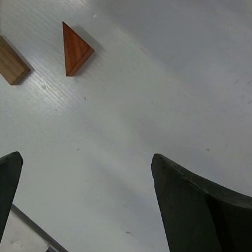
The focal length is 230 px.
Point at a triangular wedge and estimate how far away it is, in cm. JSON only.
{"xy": [75, 48], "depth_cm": 25.3}
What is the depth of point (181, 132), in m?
0.279
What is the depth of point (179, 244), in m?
0.101
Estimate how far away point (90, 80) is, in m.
0.286
